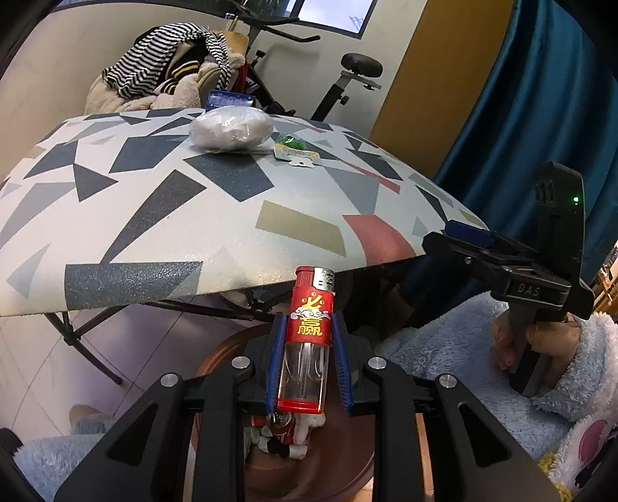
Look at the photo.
Please give distance of the surface at <263, 104> from the surface at <481, 133>.
Options: 569 mm | 173 mm | 1031 mm | 314 mm
=> 1031 mm
What's the camera's distance to the surface at <372, 101>?
Options: 591 mm | 1113 mm
=> 1113 mm
Depth reading at the surface at <394, 370>?
Options: 72 mm | 134 mm
=> 72 mm
distance camera the surface at <253, 206>
Options: 228 mm | 460 mm
=> 228 mm
Need to know the nearer one: the surface at <481, 133> or the surface at <278, 344>.
Options: the surface at <278, 344> | the surface at <481, 133>
=> the surface at <278, 344>
Using depth, how far is the surface at <372, 101> from the surface at <286, 127>?
Options: 133 mm | 488 mm | 937 mm | 255 mm
=> 937 mm
